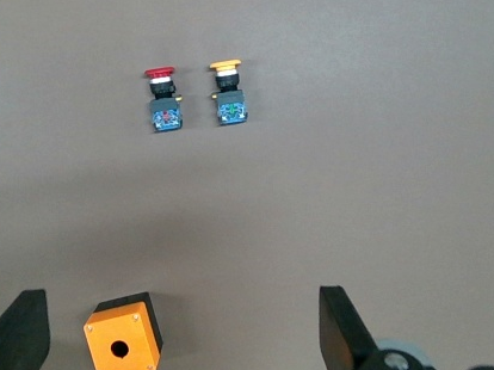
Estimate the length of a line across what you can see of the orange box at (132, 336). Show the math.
Real size ≈ 8.4 cm
Edges: (90, 348), (157, 329)
Apparent size = √((157 - 90)² + (348 - 329)²) = 70 px
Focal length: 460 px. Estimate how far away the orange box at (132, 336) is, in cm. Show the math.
Distance from the camera = focal length · real size / apparent size = 460 · 8.4 / 70 = 55.2 cm
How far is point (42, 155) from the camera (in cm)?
60.4
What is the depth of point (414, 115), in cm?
58.1
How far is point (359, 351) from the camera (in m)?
0.113
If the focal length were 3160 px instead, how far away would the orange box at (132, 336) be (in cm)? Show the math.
Distance from the camera = focal length · real size / apparent size = 3160 · 8.4 / 70 = 379.2 cm
